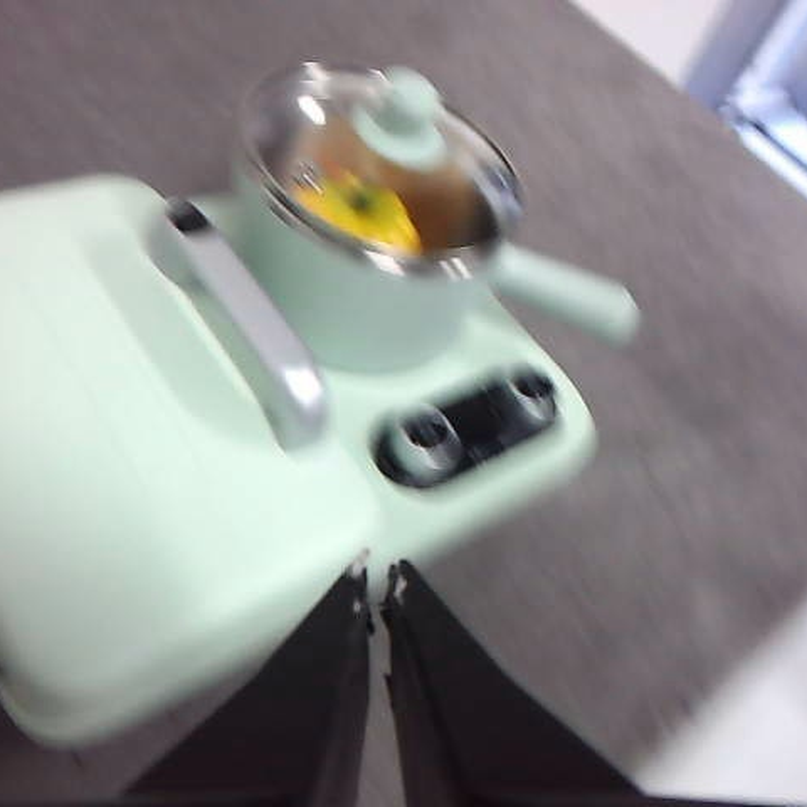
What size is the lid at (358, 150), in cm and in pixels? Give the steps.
Physical size: about 15.6 cm
Endpoints: (249, 96), (509, 226)
Apparent size = sqrt((509 - 249)^2 + (226 - 96)^2) = 291 px
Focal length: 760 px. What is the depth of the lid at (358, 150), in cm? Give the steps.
Distance from the camera = focal length * physical size / apparent size = 760 * 15.6 / 291 = 40.7 cm
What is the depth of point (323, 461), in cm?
35.2
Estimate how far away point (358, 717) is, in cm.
10.8
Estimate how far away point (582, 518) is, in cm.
48.8
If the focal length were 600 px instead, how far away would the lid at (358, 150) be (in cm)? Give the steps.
Distance from the camera = focal length * physical size / apparent size = 600 * 15.6 / 291 = 32.2 cm
